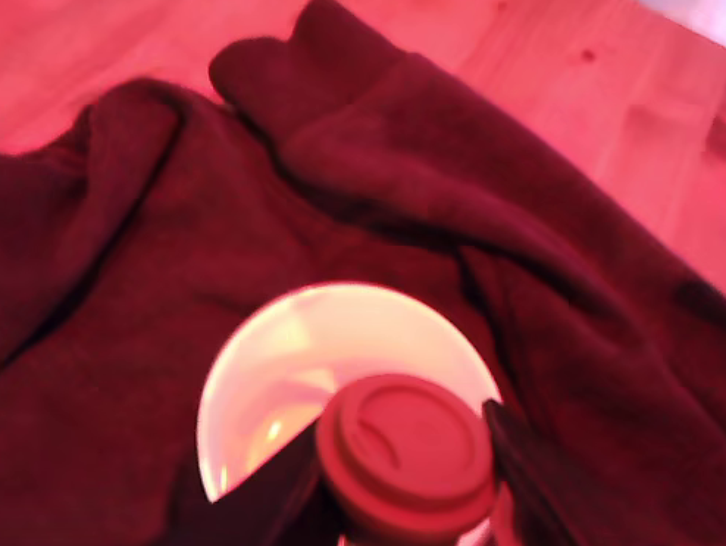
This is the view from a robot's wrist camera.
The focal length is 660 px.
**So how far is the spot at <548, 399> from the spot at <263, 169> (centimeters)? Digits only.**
15.3

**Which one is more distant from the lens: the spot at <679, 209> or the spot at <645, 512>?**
spot at <679, 209>

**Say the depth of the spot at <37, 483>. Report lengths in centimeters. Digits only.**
21.4

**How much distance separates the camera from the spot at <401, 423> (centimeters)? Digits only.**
10.2

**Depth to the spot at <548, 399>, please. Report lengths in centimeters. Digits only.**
26.3

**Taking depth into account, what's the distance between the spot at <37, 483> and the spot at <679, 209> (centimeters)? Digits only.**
31.3

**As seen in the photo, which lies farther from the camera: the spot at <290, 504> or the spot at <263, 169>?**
spot at <263, 169>

